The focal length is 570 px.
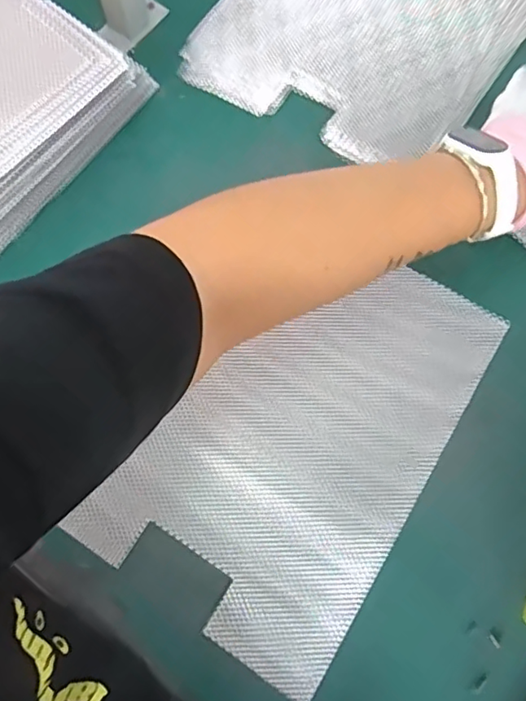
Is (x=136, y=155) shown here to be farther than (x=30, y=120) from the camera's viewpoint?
Yes

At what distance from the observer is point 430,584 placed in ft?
1.479

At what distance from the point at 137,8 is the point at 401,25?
255 millimetres

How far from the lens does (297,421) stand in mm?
464

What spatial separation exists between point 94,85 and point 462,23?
0.361 m

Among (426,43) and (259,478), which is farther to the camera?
(426,43)

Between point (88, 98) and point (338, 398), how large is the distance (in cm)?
31.2

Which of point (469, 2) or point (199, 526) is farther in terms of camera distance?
point (469, 2)

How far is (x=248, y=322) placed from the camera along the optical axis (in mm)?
321

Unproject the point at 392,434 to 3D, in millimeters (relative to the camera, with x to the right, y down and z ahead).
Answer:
(103, 66, 459)

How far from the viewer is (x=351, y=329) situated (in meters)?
0.474

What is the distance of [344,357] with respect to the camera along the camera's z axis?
0.469 metres

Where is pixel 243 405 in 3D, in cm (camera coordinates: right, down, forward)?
(-1.6, 4.4, 46.0)

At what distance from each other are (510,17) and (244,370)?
431 millimetres

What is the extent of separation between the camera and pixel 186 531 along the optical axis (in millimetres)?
439

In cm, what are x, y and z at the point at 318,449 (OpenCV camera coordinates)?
(4.4, 7.9, 46.1)

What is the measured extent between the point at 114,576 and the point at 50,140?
33.7 centimetres

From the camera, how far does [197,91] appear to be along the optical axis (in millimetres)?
537

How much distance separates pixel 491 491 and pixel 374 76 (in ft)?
1.259

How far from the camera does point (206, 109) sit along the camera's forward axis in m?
0.538

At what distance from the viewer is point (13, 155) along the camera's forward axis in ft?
1.384
